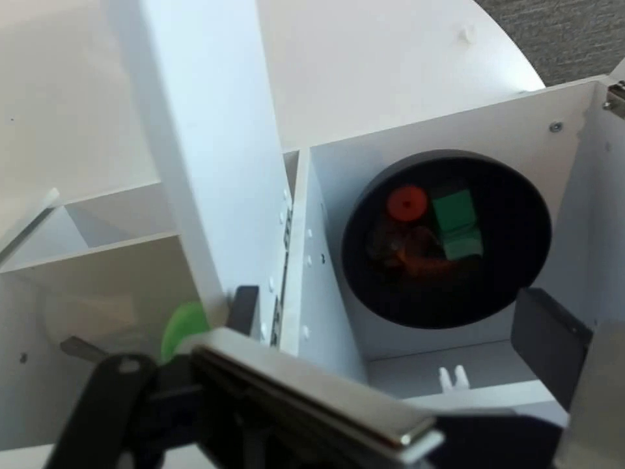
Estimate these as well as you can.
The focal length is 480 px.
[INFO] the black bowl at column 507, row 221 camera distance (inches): 16.4
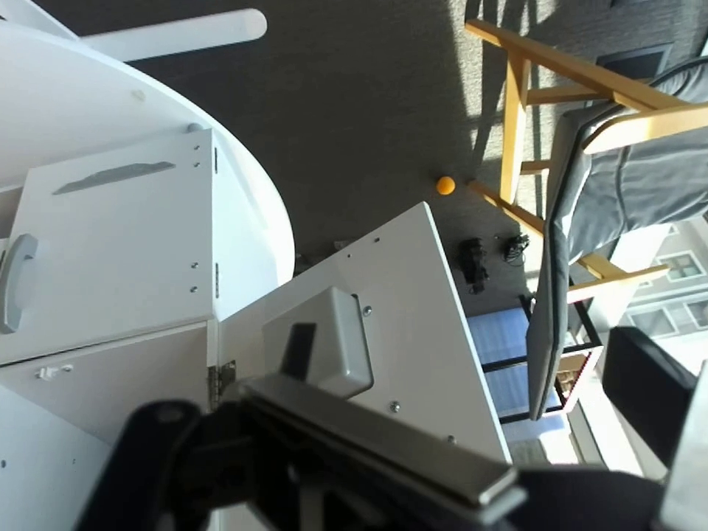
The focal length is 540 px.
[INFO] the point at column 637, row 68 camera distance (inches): 67.1
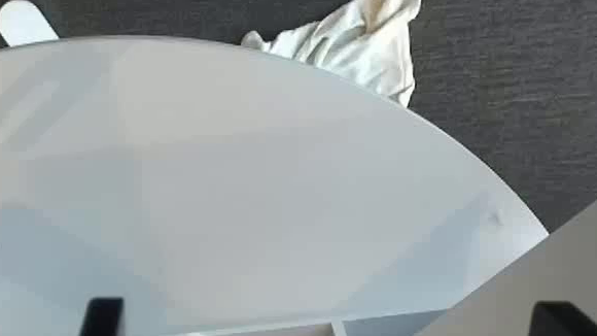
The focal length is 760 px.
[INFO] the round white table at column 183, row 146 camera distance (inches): 25.3
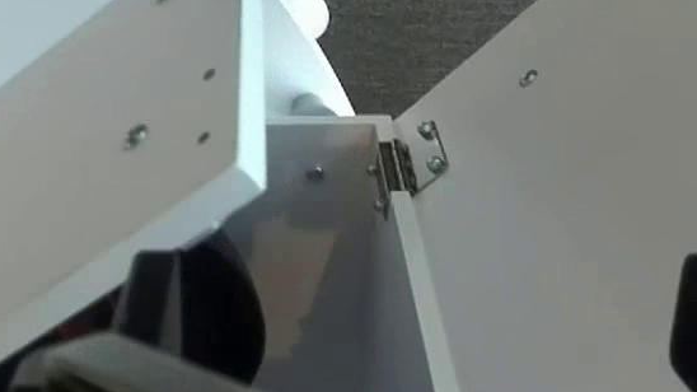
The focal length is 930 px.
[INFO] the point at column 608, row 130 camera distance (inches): 15.5
